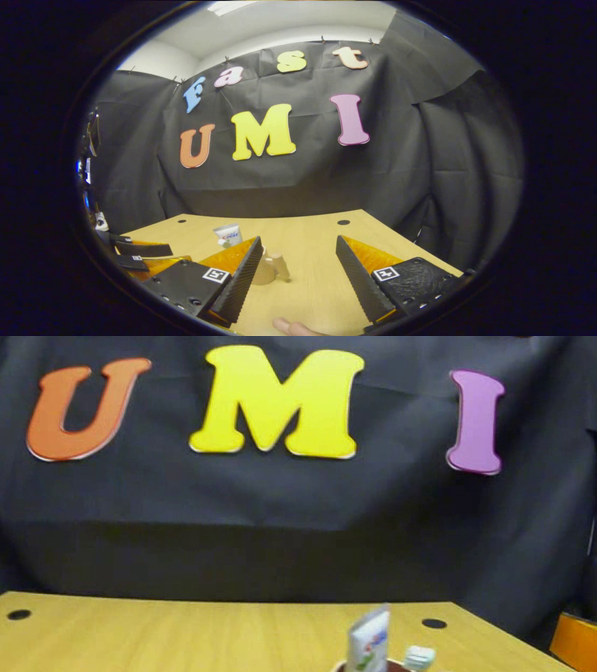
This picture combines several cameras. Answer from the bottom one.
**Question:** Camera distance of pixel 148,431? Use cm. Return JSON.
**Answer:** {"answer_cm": 53.3}

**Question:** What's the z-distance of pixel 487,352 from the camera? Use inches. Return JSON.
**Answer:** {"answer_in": 22.7}

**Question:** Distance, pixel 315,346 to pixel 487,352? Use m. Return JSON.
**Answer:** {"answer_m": 0.352}

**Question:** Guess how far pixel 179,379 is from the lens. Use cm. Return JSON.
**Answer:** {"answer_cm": 53.2}

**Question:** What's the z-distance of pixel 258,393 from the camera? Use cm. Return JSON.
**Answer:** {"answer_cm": 54.7}

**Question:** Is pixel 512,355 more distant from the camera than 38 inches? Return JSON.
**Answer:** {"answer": false}

